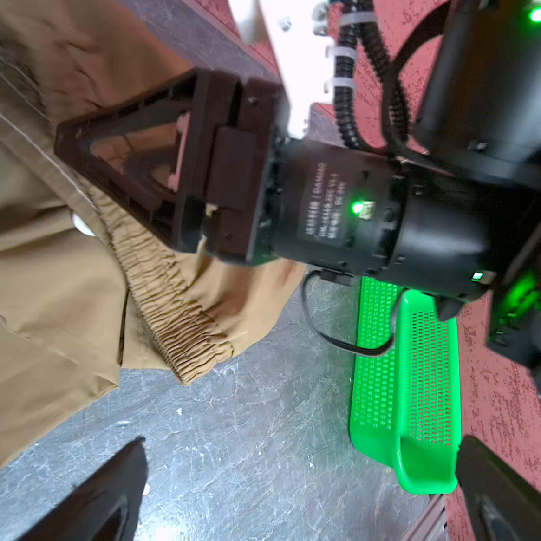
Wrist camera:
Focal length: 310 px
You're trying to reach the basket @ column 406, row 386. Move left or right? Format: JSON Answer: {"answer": "right"}
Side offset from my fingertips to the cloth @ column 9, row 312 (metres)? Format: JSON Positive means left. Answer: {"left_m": 0.191}
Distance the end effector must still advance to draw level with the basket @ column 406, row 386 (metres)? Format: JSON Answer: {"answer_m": 0.287}
